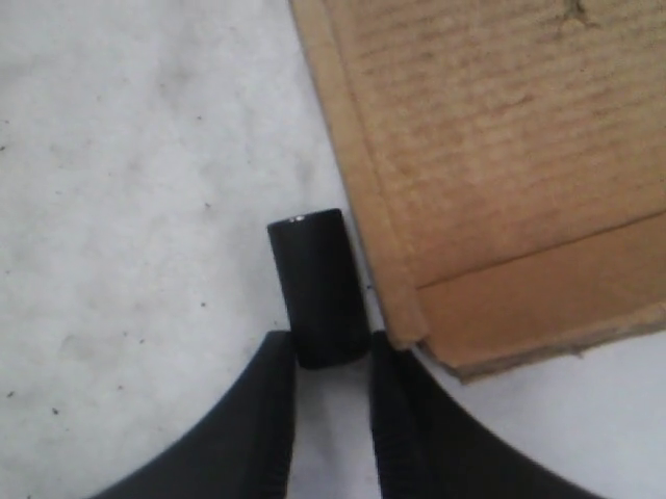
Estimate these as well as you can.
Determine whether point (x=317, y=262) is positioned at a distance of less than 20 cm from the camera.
yes

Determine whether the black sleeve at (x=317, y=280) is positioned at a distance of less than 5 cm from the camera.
no

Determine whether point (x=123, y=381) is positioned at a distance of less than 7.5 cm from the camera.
no

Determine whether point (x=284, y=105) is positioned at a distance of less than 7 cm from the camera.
no

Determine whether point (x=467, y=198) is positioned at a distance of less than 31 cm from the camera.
yes

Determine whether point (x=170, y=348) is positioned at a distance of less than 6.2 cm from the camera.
no

